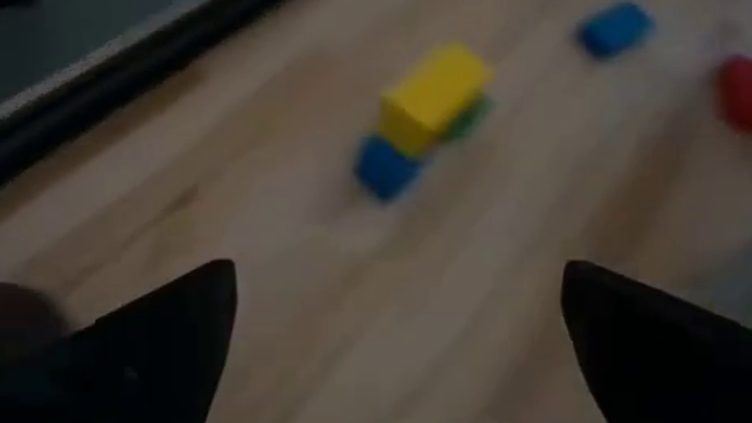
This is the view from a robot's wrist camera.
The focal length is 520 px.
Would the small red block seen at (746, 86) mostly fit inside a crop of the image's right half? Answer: Yes
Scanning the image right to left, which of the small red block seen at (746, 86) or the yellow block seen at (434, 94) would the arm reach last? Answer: The yellow block
